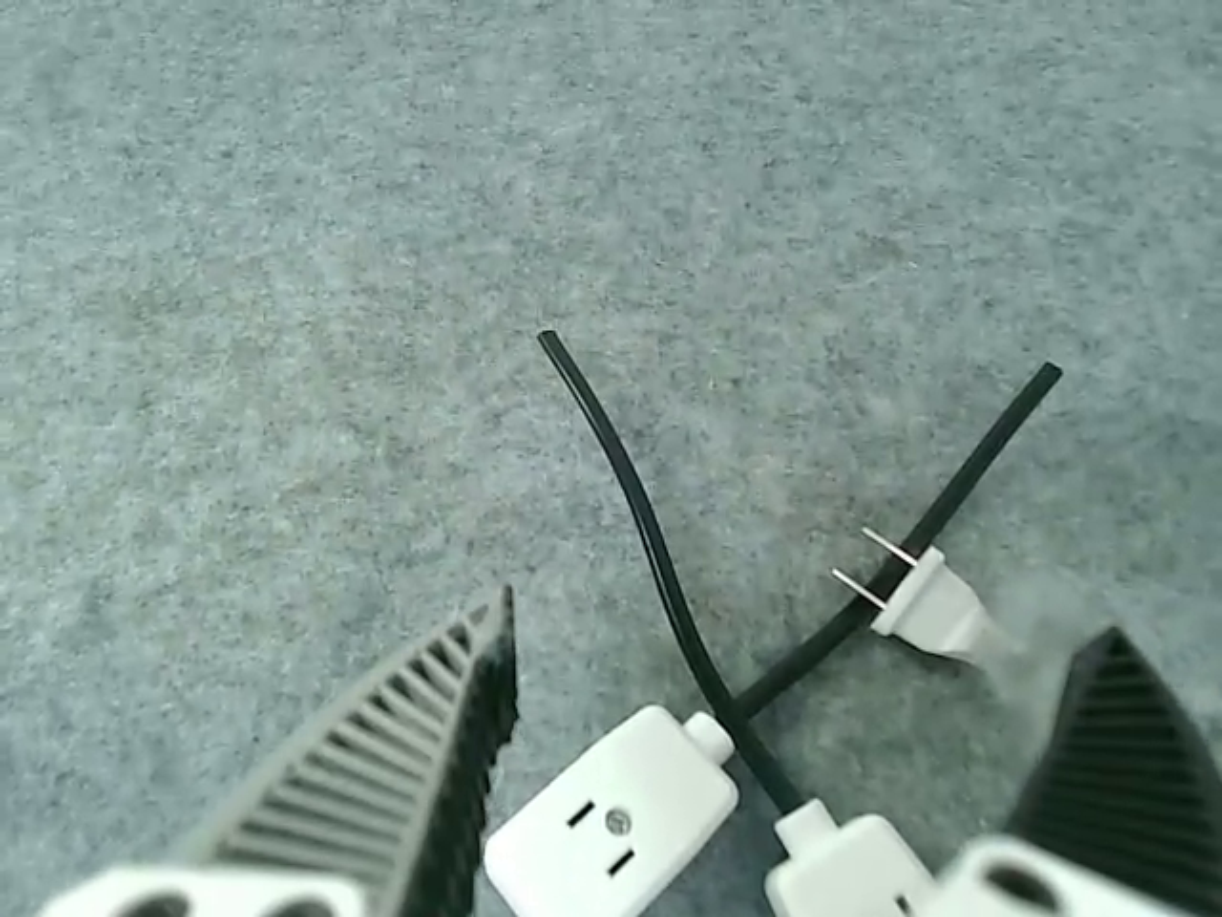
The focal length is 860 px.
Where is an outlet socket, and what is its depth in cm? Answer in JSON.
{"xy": [611, 833], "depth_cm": 17.6}
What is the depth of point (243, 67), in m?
0.314
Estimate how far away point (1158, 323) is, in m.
0.252
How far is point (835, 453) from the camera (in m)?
0.236
